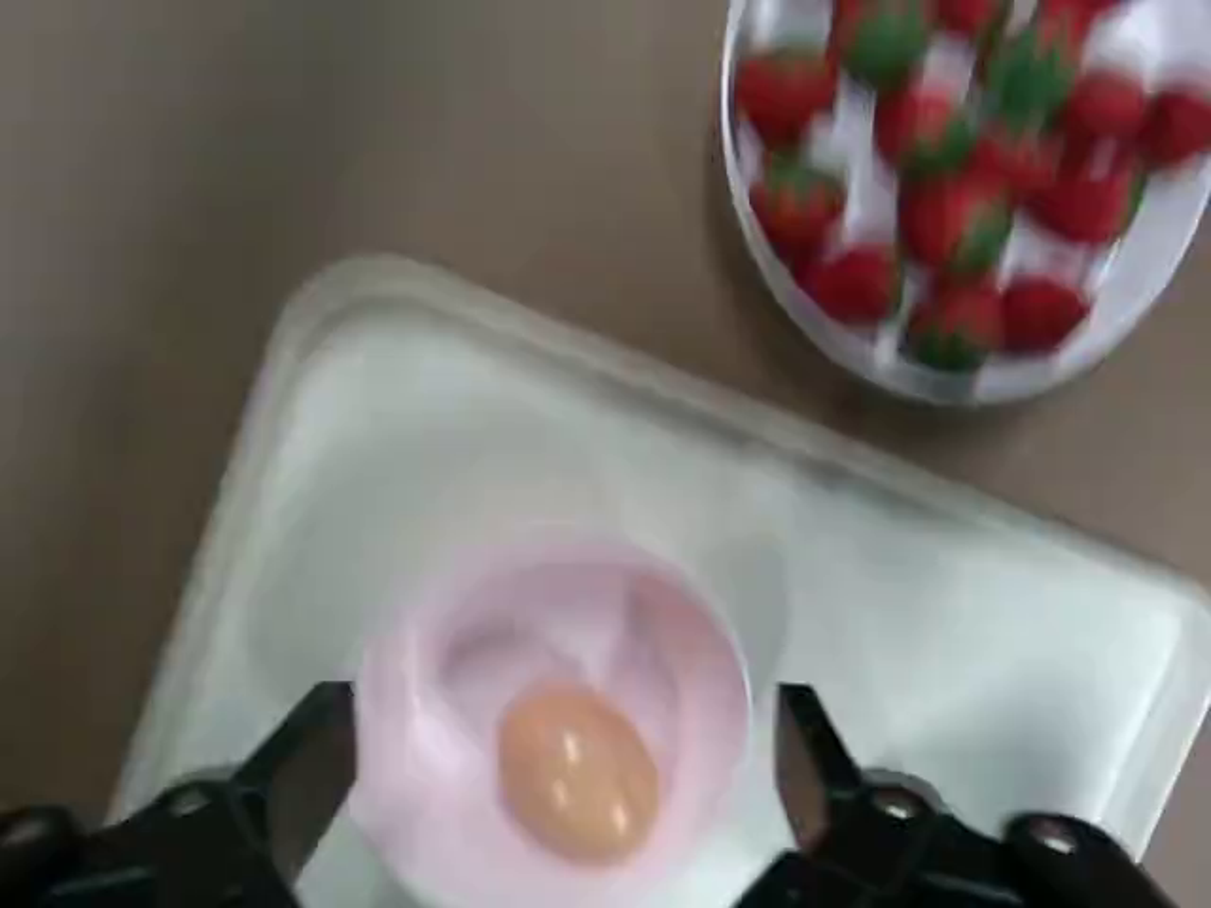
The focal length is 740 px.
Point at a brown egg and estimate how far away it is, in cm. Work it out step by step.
Pixel: (572, 768)
Endpoints: (509, 707), (643, 840)
Size in the image = √((643 − 509)² + (840 − 707)²) = 189 px
Real size ≈ 5.9 cm
Distance from the camera = focal length × real size / size in the image = 740 × 5.9 / 189 = 23.1 cm
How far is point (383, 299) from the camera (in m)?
0.229
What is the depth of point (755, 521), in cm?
25.9
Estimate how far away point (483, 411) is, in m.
0.239
